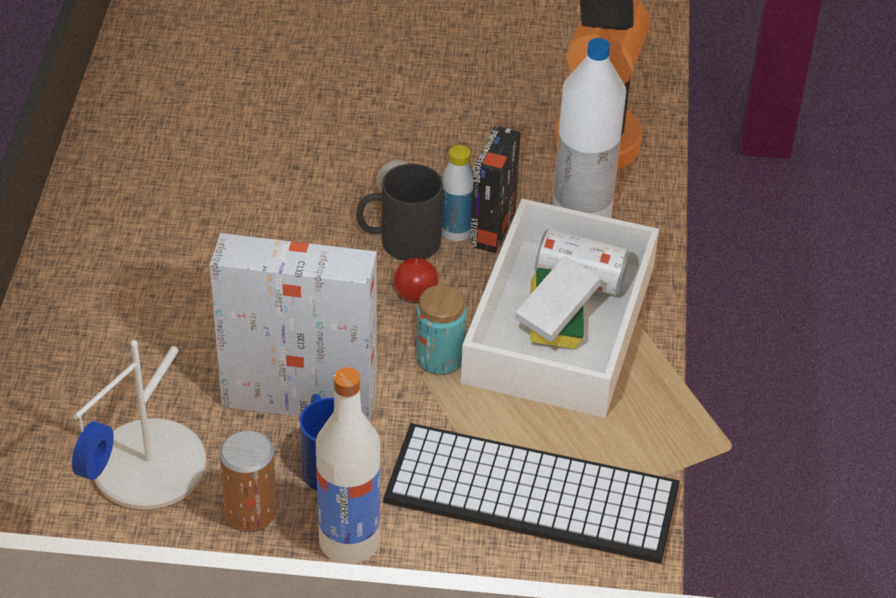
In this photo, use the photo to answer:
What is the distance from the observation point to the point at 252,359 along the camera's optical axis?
2.50 meters

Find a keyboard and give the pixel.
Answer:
(533,492)

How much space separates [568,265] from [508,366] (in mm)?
174

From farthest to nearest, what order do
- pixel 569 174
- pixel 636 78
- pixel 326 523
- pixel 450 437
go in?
pixel 636 78 > pixel 569 174 > pixel 450 437 > pixel 326 523

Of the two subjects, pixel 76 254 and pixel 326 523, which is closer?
pixel 326 523

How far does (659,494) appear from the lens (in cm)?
246.5

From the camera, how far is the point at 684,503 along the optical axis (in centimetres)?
363.2

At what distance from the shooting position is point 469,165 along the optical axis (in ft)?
8.95

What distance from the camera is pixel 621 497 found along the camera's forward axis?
2.46m

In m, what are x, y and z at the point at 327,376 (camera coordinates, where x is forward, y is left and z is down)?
(2.497, 0.154, 0.099)

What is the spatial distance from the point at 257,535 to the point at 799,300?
1.88 meters

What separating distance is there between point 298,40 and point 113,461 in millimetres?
912

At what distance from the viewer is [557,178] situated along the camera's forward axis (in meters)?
2.79

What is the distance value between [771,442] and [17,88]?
1.90m

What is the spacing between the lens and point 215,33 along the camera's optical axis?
313.0 centimetres

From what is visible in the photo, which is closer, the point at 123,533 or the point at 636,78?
the point at 123,533

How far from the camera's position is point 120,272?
2.74m

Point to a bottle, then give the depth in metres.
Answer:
[458, 195], 2.742 metres

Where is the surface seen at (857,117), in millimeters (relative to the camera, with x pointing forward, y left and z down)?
(4432, -935, -413)
